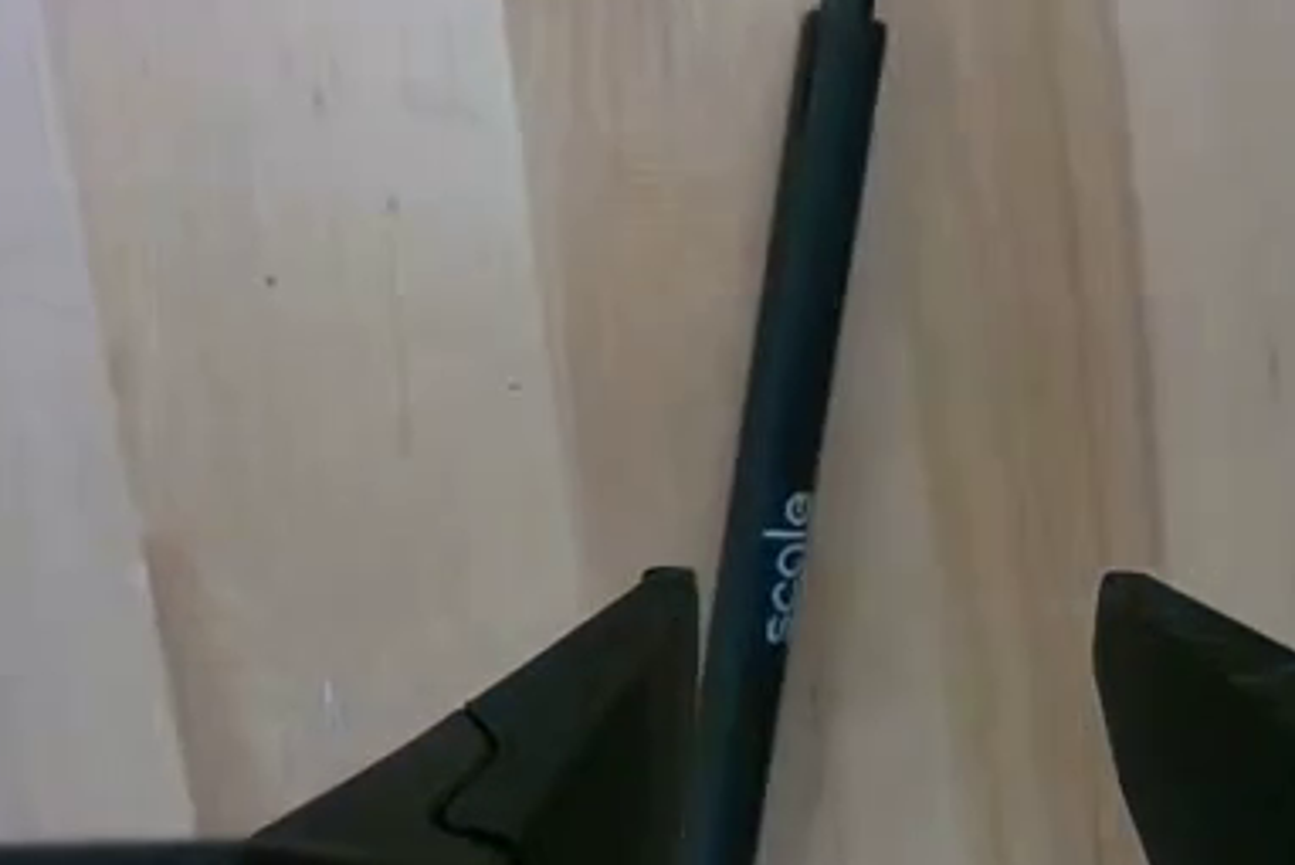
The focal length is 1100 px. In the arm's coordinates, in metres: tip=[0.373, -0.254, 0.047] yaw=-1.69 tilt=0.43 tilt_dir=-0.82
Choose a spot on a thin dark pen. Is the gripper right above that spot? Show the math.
Thin dark pen: pixel (788, 418)
Where the gripper would land: (812, 573)
Error right in the image ≈ -0.003 m
Error up in the image ≈ 0.020 m
Image right, in the arm's axes = (cos(yaw), sin(yaw)) = (cos(-1.69), sin(-1.69)) = (-0.119, -0.993)
Image up, in the arm's axes = (-sin(yaw), cos(yaw)) = (0.993, -0.119)
Move = error right * image right + error up * image up = -0.003 * (-0.119, -0.993) + 0.020 * (0.993, -0.119) = (0.020, 0.001) m
Goal = tip + move = (0.373, -0.254) + (0.020, 0.001) = (0.393, -0.253) m
Length of the move = sqrt(0.020^2 + 0.001^2) = 0.02002 m
Lined up (within 0.02 m)? 0.02002 >= 0.02, so no
